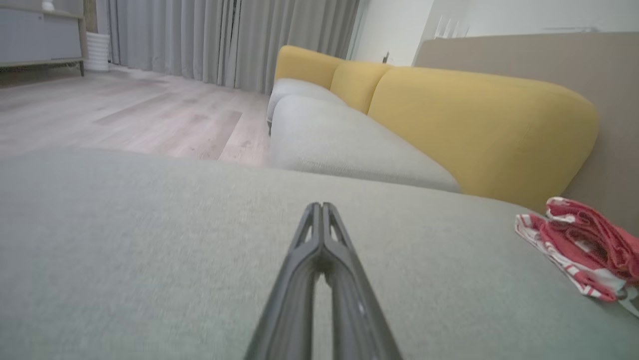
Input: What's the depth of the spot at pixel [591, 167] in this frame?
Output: 71 cm
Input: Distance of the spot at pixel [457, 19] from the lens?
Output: 163 cm
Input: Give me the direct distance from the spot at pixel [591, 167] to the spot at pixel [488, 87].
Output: 40 cm
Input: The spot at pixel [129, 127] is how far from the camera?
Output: 136 cm
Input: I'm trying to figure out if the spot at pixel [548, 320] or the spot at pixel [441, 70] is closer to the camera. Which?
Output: the spot at pixel [548, 320]
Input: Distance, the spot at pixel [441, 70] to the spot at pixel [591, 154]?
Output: 66 cm
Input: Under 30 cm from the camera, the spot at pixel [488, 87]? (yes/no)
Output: no
